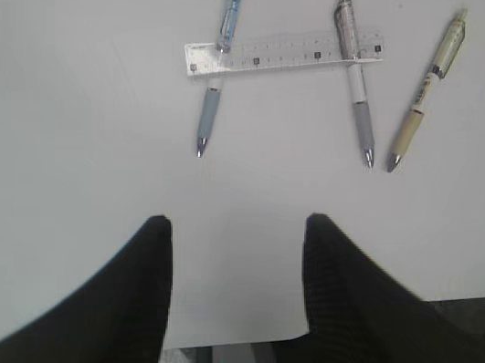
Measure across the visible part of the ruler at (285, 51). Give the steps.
Physical span ≈ 16.1 cm
Endpoints: (186, 60), (383, 43)
Apparent span = √((383 - 186)² + (60 - 43)²) = 198 px
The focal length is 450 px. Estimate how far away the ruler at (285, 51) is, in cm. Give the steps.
Depth = focal length · physical span / apparent span = 450 · 16.1 / 198 = 36.6 cm
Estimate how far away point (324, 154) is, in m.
0.37
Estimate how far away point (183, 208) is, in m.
0.36
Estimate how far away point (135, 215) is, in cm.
36.0
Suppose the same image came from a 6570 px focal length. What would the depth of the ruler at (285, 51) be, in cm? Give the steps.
Depth = focal length · physical span / apparent span = 6570 · 16.1 / 198 = 534.2 cm
